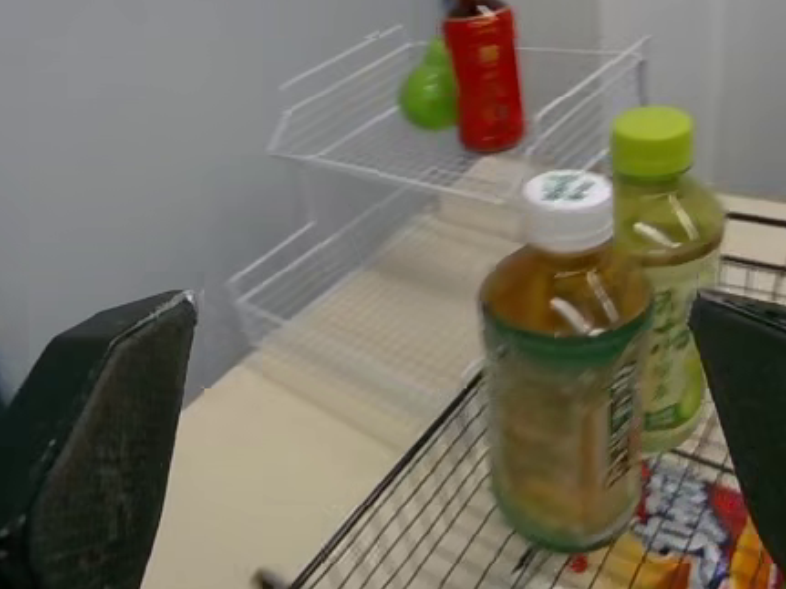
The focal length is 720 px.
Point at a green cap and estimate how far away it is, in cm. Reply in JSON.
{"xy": [653, 134], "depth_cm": 26.7}
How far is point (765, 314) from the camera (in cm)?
8.7
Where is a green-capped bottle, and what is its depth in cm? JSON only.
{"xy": [668, 219], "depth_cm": 27.7}
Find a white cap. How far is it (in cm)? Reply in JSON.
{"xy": [568, 205], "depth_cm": 22.9}
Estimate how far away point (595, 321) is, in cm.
23.7
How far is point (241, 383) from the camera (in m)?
0.66
